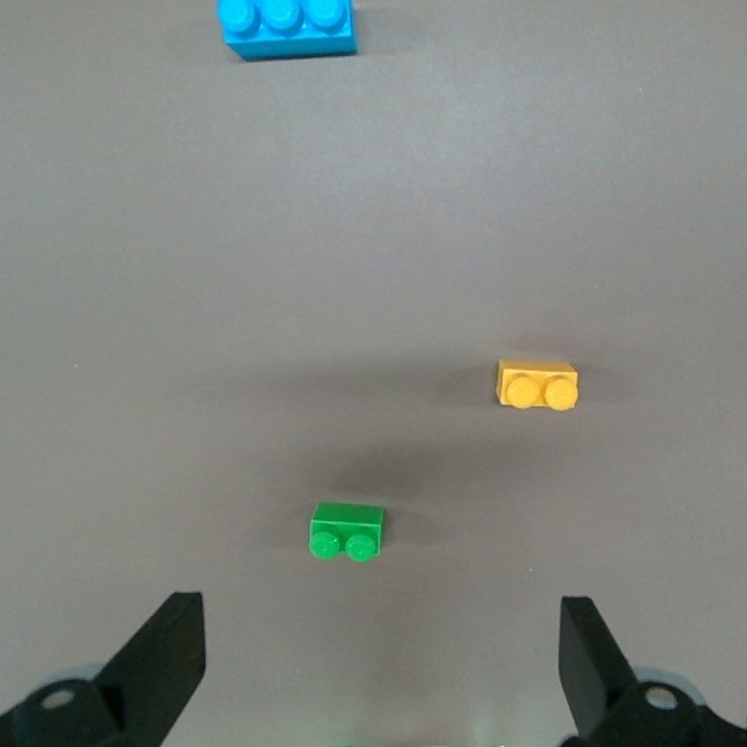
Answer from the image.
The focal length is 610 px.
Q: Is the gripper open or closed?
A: The gripper is open, with its two fingers apart.
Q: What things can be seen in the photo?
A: There is a blue brick, a yellow brick and a green brick on a grey surface, with two black gripper fingers at the bottom.
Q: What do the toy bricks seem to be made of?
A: Shiny plastic
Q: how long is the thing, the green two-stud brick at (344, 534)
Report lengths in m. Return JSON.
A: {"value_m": 0.065}
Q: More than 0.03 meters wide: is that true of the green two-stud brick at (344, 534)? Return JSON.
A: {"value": true}
